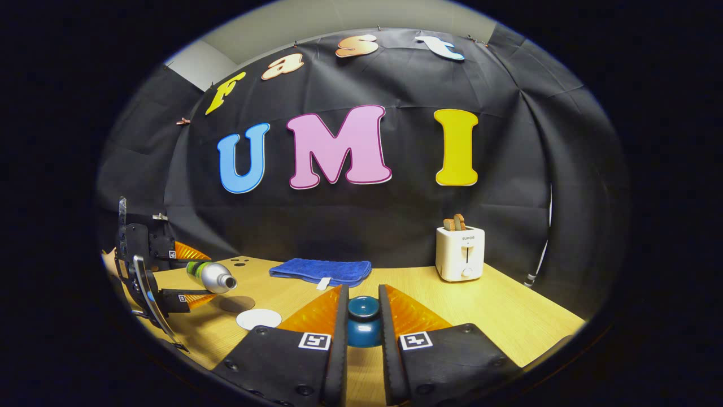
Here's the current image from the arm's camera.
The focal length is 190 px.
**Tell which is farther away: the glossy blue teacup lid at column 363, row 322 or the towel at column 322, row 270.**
The farther one is the towel.

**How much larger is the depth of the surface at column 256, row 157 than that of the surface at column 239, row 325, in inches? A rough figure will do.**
Around 20 inches, I think.

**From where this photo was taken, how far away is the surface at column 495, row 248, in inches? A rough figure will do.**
21 inches, roughly.

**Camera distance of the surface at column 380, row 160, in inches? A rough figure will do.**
Depth: 24 inches.

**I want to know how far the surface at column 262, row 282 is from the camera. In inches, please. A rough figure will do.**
About 21 inches from the camera.

